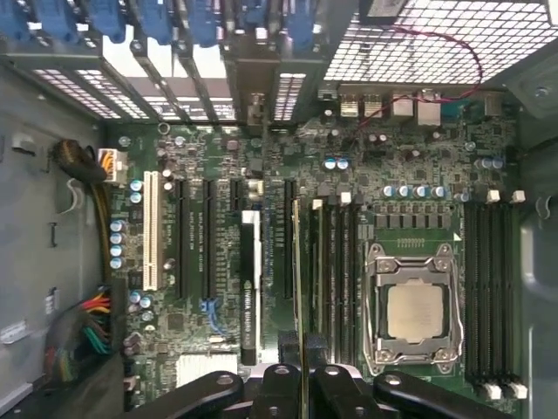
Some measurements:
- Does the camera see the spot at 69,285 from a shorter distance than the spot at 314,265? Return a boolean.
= true
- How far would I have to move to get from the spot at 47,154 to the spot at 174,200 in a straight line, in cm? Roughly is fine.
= 9
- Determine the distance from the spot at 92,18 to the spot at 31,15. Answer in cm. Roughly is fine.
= 3
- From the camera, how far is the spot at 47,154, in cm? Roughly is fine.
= 19
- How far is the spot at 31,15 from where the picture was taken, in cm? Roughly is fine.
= 15
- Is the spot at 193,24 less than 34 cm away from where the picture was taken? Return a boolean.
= true
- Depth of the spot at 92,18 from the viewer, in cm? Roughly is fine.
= 14
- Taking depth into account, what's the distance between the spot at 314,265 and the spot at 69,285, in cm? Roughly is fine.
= 17
